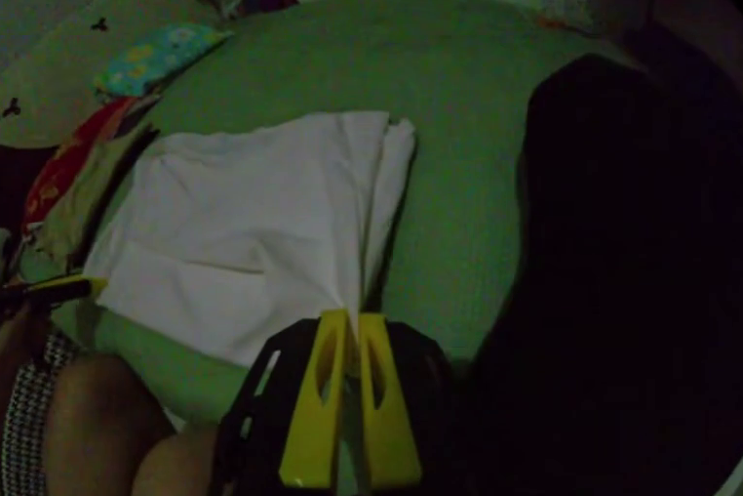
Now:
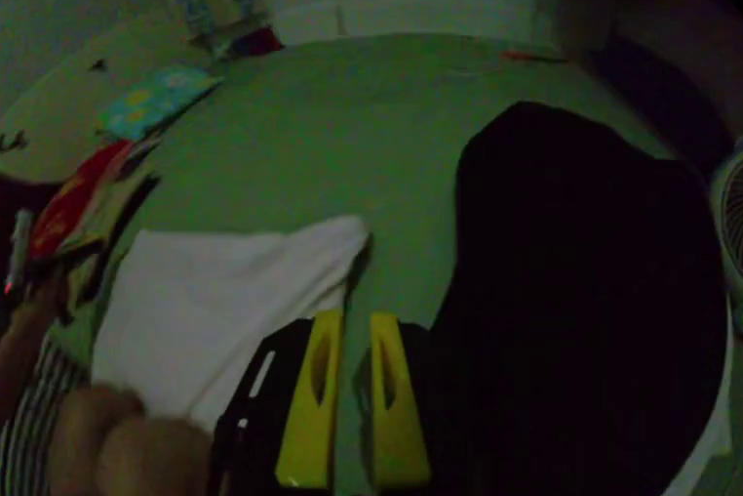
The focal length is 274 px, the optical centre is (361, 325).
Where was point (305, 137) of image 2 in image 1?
[314, 91]
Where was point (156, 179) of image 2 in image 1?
[155, 132]
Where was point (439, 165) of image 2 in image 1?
[466, 130]
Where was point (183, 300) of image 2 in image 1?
[169, 271]
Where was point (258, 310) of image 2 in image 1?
[248, 287]
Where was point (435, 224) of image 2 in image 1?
[460, 196]
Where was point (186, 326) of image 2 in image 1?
[171, 301]
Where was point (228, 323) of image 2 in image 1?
[215, 300]
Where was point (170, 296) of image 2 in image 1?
[155, 266]
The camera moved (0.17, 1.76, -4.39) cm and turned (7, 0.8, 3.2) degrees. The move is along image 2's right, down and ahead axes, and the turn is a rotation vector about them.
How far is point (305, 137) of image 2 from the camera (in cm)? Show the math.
Same point in image 1: (314, 91)
Lens distortion: too large to triangulate
Estimated depth ~ 44.9 cm
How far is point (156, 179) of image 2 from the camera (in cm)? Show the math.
Same point in image 1: (155, 132)
Lens distortion: too large to triangulate
Estimated depth ~ 54.1 cm
